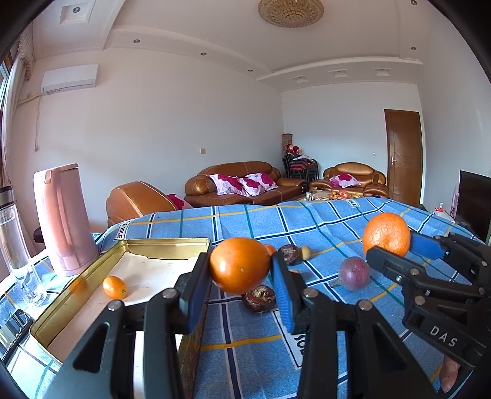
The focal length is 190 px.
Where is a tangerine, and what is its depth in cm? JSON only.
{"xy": [239, 261], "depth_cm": 10.1}
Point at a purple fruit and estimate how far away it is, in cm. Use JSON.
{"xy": [353, 275], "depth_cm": 20.9}
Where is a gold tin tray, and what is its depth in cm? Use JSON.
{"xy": [183, 248], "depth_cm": 33.6}
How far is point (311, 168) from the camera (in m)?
3.876
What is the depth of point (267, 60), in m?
2.790
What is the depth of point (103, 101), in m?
1.625
